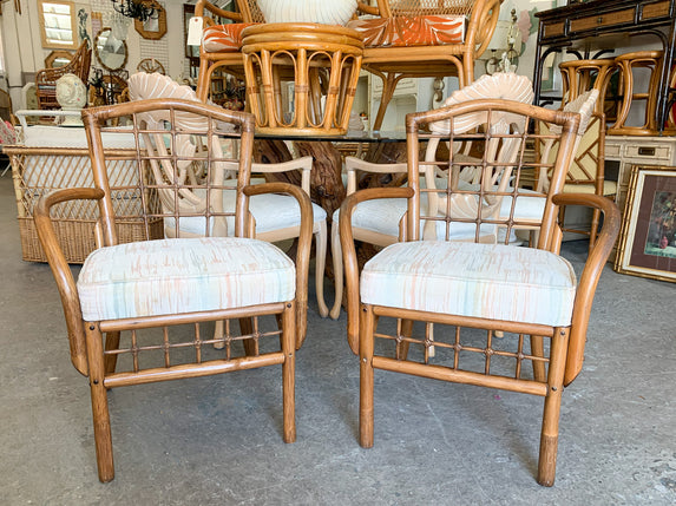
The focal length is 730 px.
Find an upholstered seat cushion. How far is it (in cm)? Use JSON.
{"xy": [472, 281], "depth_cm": 171.5}
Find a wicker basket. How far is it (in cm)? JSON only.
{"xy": [76, 212], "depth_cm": 362.8}
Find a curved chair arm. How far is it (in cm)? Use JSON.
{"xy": [589, 274], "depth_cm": 167.7}
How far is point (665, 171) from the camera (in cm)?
369.2
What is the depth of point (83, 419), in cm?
205.2
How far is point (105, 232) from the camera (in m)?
2.066
